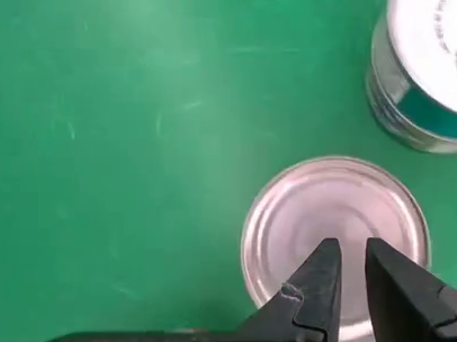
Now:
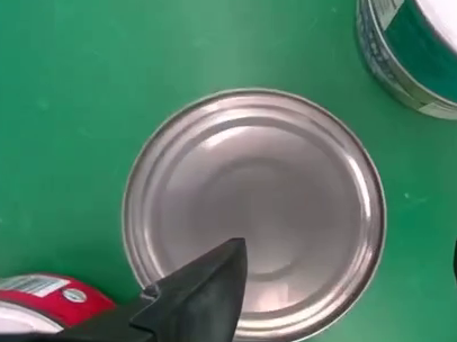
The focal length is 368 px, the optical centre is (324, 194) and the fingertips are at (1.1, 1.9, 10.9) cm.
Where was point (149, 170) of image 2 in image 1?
[255, 226]
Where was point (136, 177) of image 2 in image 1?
[247, 232]
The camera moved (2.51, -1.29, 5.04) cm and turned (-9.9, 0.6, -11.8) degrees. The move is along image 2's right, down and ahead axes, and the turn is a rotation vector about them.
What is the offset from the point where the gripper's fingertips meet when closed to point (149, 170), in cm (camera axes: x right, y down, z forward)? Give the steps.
In image 1: (255, 226)
Lens distortion: small
With the camera's turn undone = (255, 226) rotated by (9.9, -0.6, 11.8) degrees = (252, 147)
Parallax in x = 252 - 149 = 103 px
Pixels from centre = 252 - 324 = -72 px
Depth = (focal length * move right - pixels from centre * move ahead) / parallax = (368 * 2.51 - (-72) * 5.04) / 103 = (923.68 - (-362.88)) / 103 = 1286.56 / 103 = 12.5 cm
Right of the camera = (x - centre x) * depth / focal length = (149 - 324) * 12.5 / 368 = -5.9 cm
Down from the camera = (y - centre y) * depth / focal length = (170 - 194) * 12.5 / 368 = -0.8 cm
Offset = (right, down, depth) - fingertips = (-5.9, -0.8, 12.5) - (1.1, 1.9, 10.9) = (-7.0, -2.7, 1.6) cm
Between the fingers? no
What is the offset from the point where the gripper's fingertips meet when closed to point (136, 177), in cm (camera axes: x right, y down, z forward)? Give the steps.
In image 1: (247, 232)
Lens distortion: small
With the camera's turn undone = (247, 232) rotated by (9.9, -0.6, 11.8) degrees = (243, 152)
Parallax in x = 243 - 136 = 107 px
Pixels from centre = 243 - 324 = -81 px
Depth = (focal length * move right - pixels from centre * move ahead) / parallax = (368 * 2.51 - (-81) * 5.04) / 107 = (923.68 - (-408.24)) / 107 = 1331.92 / 107 = 12.4 cm
Right of the camera = (x - centre x) * depth / focal length = (136 - 324) * 12.4 / 368 = -6.3 cm
Down from the camera = (y - centre y) * depth / focal length = (177 - 194) * 12.4 / 368 = -0.6 cm
Offset = (right, down, depth) - fingertips = (-6.3, -0.6, 12.4) - (1.1, 1.9, 10.9) = (-7.4, -2.5, 1.5) cm
Between the fingers? no
